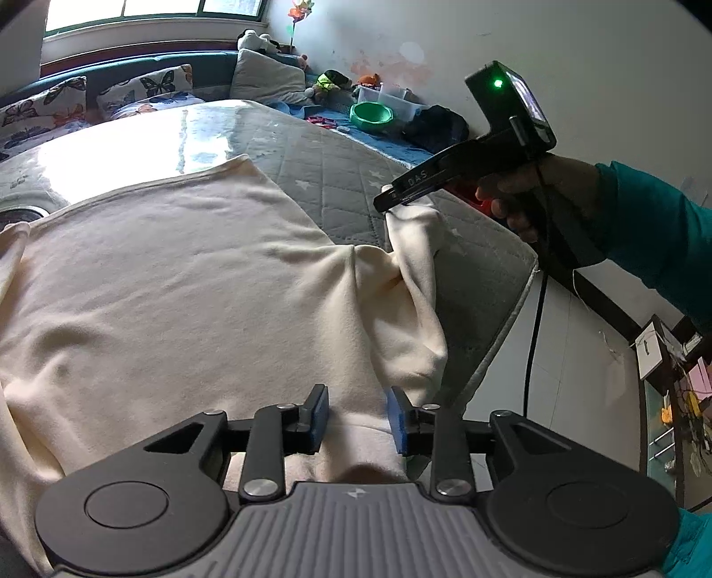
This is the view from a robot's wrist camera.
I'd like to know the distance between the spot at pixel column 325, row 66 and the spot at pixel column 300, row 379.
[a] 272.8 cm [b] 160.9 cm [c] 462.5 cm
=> a
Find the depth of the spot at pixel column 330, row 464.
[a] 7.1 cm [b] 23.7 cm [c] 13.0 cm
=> c
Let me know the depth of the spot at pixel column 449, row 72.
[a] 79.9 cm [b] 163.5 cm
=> b
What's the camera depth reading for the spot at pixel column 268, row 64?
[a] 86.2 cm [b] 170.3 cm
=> b
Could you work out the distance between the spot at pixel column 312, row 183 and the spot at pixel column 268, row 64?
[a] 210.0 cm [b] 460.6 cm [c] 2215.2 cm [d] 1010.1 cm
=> a
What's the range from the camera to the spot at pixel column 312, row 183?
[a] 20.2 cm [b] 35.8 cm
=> b
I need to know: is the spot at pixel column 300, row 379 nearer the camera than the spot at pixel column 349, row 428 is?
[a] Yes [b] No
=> b
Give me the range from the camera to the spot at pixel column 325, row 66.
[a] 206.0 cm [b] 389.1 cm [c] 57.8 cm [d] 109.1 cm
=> a
